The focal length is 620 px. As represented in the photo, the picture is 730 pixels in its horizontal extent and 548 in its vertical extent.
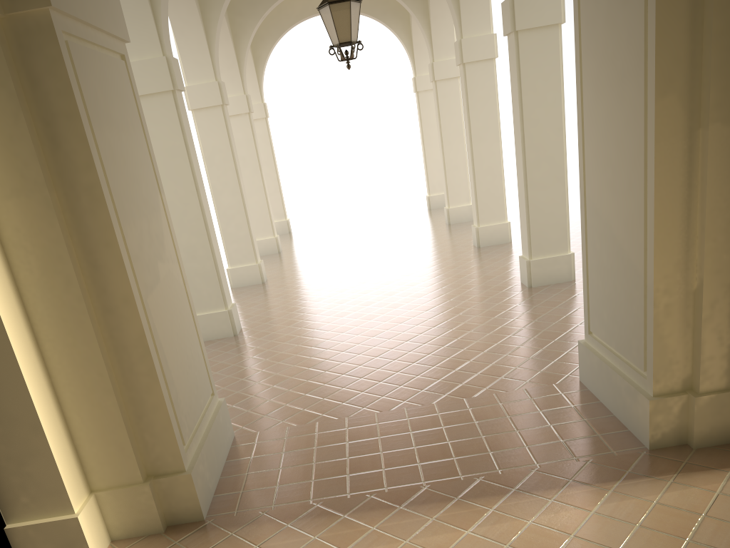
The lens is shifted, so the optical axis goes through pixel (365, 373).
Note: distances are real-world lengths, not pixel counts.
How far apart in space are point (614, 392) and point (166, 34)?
750 centimetres

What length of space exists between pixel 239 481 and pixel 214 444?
0.43 m

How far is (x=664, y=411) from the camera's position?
4715 mm

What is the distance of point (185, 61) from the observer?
11.8m

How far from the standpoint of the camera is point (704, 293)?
14.3 ft

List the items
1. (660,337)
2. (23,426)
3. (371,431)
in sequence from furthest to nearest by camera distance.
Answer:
(371,431), (660,337), (23,426)

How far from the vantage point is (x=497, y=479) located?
4785 millimetres

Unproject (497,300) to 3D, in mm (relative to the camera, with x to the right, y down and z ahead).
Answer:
(1981, -1103, 9354)

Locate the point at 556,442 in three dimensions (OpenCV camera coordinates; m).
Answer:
(1.58, 0.57, 5.17)

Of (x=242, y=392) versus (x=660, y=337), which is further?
(x=242, y=392)

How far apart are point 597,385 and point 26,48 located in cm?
507

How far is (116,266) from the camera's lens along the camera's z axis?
423cm

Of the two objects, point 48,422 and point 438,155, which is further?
point 438,155

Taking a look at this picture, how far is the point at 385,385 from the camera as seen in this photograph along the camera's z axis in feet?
22.6

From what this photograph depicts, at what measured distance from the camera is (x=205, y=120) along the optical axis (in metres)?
12.2

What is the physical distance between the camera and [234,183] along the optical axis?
41.6 ft

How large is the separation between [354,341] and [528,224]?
10.8 ft

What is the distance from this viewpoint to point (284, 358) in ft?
27.4

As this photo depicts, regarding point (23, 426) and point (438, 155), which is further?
point (438, 155)

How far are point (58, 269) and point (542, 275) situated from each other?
734 cm

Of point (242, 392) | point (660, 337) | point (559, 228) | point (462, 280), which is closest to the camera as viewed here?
point (660, 337)

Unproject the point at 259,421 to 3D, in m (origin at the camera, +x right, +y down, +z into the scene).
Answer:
(-1.11, 0.50, 6.53)

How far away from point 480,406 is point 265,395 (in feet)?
8.36
